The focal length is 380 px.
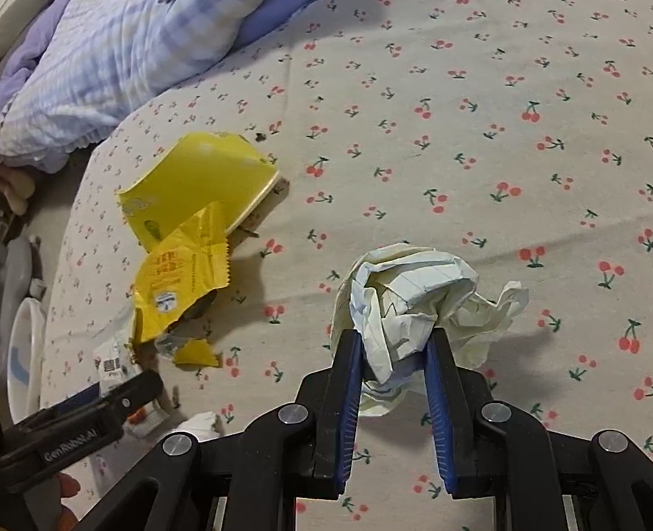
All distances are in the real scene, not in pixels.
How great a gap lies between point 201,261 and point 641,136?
0.29 metres

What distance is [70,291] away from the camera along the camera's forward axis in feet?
1.20

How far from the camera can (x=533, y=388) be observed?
159 mm

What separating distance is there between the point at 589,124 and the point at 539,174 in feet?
0.19

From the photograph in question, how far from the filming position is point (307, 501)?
18.2 centimetres

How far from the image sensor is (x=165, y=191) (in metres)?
0.24

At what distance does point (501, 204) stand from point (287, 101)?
20.6 cm

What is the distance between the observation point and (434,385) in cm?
9.0

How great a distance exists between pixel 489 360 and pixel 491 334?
0.05 meters

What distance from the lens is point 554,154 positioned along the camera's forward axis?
0.20 m

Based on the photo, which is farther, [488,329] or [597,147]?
[597,147]

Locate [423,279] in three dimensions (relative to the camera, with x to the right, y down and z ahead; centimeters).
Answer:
(3.0, 0.5, 11.6)

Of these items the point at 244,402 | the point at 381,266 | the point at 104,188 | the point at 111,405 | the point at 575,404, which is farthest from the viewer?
the point at 104,188

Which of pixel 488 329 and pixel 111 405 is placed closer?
pixel 488 329

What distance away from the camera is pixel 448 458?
6.7cm

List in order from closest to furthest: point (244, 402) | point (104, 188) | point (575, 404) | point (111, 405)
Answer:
point (575, 404) → point (111, 405) → point (244, 402) → point (104, 188)

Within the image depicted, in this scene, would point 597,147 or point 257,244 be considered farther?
point 257,244

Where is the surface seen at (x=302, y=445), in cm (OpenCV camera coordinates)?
(-0.6, 3.8, 7.6)

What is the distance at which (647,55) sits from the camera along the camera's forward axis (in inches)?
7.36

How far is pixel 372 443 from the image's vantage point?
0.18 m

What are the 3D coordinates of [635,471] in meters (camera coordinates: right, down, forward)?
(0.054, 0.040, 0.046)

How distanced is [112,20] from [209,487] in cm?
69.8

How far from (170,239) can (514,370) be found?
0.23 meters
